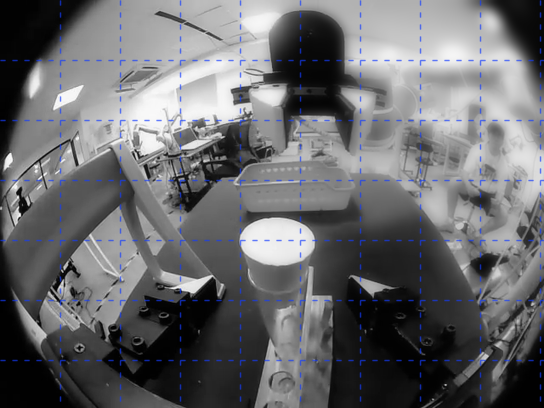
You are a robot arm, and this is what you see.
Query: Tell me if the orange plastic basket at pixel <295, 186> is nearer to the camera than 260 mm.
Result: No.
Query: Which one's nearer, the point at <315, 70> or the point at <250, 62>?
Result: The point at <315, 70>.
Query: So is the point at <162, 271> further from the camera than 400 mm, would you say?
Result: No.
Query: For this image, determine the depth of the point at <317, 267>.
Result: 306 mm.
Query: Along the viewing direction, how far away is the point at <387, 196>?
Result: 474 mm.
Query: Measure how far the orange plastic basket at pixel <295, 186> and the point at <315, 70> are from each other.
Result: 294 mm.
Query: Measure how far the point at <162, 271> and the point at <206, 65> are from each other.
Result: 4935 mm.
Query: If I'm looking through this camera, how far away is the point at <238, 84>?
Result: 4132 mm.
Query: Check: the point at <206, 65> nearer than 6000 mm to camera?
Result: Yes.
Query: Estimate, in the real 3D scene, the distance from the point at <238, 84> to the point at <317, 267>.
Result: 5557 mm.
